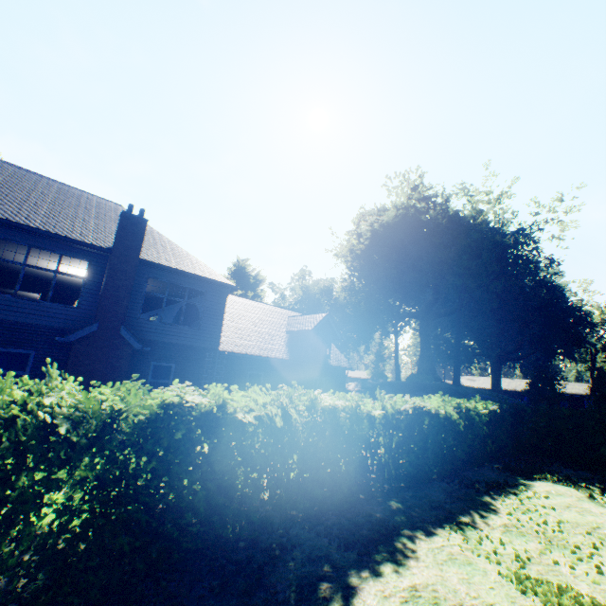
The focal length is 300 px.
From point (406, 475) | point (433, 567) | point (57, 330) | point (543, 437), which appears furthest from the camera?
point (543, 437)

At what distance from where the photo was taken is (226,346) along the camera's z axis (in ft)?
52.5

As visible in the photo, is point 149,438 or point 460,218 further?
point 460,218

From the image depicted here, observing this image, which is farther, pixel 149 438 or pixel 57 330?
pixel 57 330

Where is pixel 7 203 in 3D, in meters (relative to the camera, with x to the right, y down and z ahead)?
(-11.28, -3.81, 11.55)

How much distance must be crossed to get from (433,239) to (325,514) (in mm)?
36240

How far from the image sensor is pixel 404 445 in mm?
8656

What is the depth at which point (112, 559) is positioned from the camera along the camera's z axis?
405 centimetres

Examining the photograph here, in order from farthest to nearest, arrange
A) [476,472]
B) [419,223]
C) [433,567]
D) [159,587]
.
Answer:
[419,223]
[476,472]
[433,567]
[159,587]

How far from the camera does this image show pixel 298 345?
20.6 m

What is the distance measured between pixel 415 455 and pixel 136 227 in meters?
13.7

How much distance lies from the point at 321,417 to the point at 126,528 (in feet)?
12.9

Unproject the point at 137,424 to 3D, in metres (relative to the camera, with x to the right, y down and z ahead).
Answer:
(-2.34, 1.72, 4.29)

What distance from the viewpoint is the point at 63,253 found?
38.7 ft

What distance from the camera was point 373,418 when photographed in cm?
829

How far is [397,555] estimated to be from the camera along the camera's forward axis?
197 inches

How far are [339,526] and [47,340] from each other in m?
11.9

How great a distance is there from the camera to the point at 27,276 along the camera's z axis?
17.9 m

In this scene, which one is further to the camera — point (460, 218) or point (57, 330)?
point (460, 218)

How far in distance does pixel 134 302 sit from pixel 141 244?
8.32 feet

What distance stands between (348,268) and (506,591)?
153ft

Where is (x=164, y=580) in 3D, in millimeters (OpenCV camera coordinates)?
(-1831, 3669, 4000)

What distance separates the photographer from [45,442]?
12.0ft
